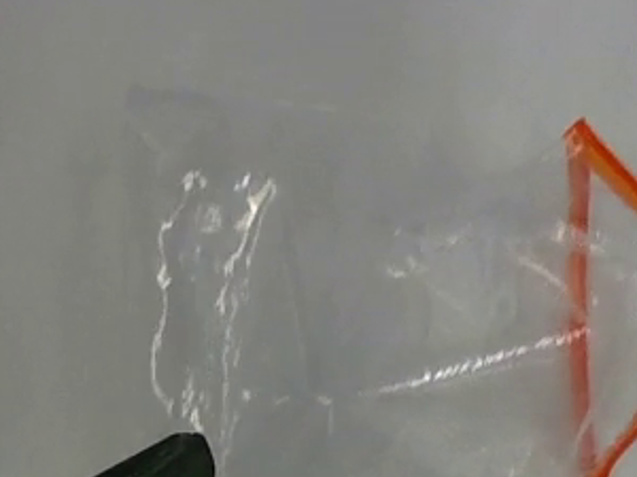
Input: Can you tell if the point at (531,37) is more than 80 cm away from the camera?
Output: No.
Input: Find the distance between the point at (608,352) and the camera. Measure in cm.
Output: 46.0 cm.
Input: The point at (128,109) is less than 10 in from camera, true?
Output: No.
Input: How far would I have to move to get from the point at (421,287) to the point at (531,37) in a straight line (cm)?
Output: 19.2 cm.
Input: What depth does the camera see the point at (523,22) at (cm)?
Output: 55.1 cm.
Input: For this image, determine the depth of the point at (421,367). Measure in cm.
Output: 45.7 cm.
